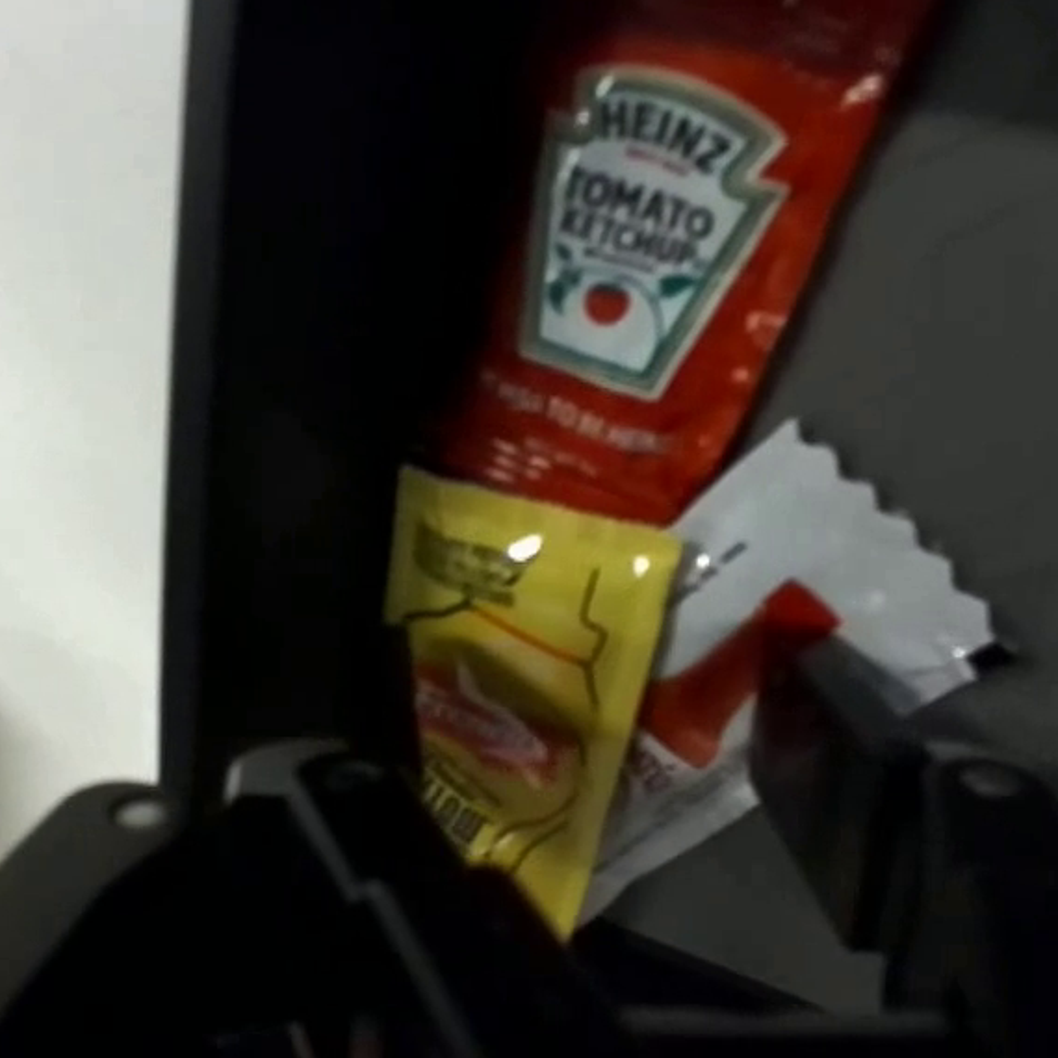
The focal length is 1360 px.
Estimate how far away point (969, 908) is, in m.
0.10
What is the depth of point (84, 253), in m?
0.20
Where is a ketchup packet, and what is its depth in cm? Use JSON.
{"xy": [730, 51], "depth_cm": 13.8}
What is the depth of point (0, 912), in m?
0.11
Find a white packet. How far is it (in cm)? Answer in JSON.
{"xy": [787, 524], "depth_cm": 16.0}
